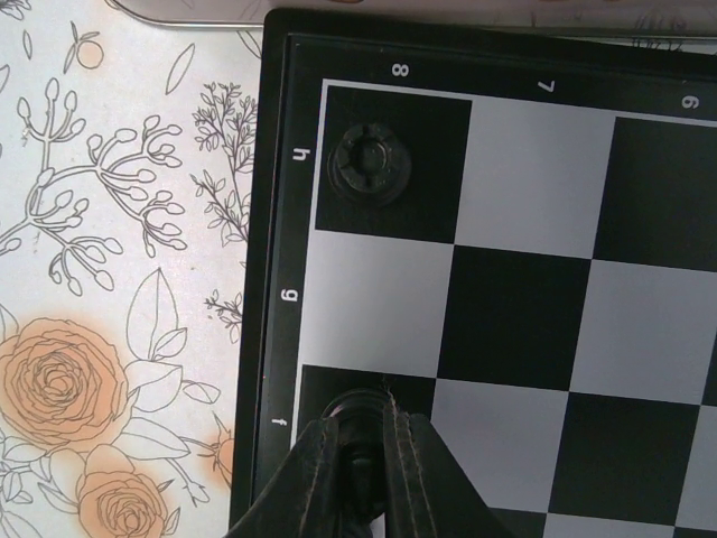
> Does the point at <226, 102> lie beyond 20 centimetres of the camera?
no
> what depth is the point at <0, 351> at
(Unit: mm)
I'd say 133 millimetres.
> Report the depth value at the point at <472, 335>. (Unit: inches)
Close to 4.4 inches.
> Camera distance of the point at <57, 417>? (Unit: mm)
135 millimetres, roughly.
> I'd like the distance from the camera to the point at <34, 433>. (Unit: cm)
Its depth is about 13.6 centimetres.
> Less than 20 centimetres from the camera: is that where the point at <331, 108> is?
yes
